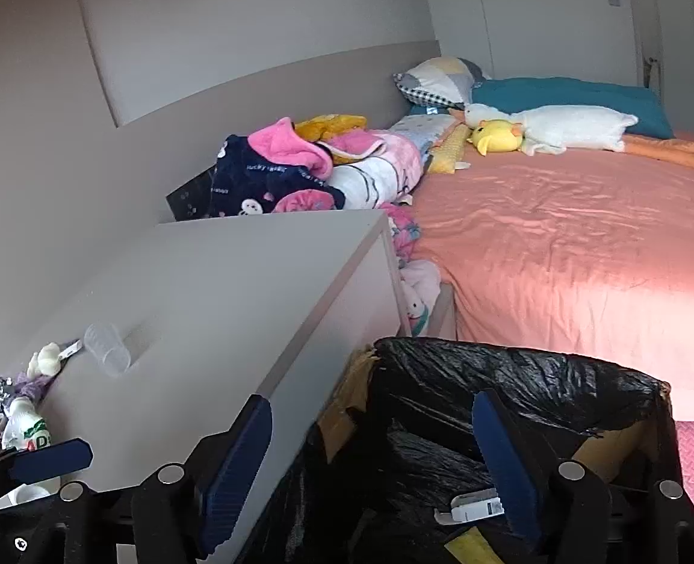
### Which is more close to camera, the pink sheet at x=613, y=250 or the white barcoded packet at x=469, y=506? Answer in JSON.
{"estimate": "white barcoded packet"}

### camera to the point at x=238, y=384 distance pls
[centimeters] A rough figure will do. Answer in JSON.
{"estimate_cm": 27}

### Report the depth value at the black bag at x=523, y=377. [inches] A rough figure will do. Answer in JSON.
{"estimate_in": 13}

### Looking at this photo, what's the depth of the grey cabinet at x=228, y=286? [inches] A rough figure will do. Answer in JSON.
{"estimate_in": 15}

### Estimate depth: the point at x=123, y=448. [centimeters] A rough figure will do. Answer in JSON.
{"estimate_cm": 23}

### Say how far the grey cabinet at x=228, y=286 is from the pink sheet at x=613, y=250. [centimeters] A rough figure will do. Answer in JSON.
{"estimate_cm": 81}

